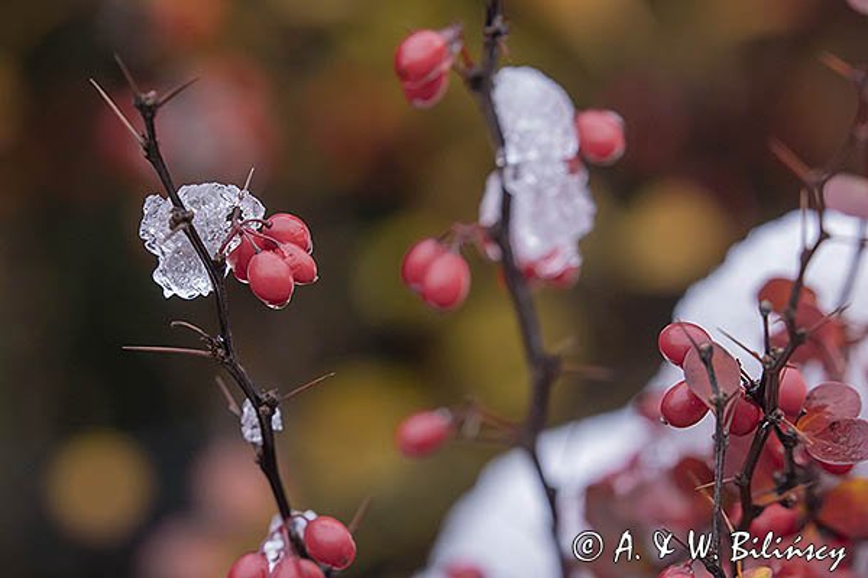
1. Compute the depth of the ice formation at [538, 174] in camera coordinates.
36.8 cm, roughly.
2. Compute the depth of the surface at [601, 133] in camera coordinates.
37.0 cm, roughly.
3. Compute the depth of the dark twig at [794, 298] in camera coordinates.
33.4 cm, roughly.
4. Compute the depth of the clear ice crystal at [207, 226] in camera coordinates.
31.1 cm, roughly.
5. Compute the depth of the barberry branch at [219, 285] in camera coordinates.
29.9 cm, roughly.
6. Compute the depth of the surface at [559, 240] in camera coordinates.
38.3 cm, roughly.
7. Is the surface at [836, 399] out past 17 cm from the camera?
Yes
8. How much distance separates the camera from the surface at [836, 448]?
About 30.1 cm.
